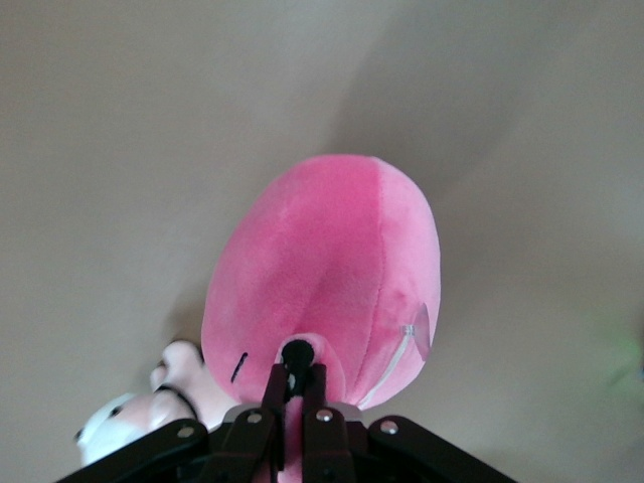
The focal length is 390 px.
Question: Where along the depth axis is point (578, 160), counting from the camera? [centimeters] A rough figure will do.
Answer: 41

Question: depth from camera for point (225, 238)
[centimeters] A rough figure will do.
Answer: 46

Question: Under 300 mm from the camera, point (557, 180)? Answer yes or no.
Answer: No

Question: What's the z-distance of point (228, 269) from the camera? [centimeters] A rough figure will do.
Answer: 17

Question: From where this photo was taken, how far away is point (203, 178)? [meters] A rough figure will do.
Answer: 0.43

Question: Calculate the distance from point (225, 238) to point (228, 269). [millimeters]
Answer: 296

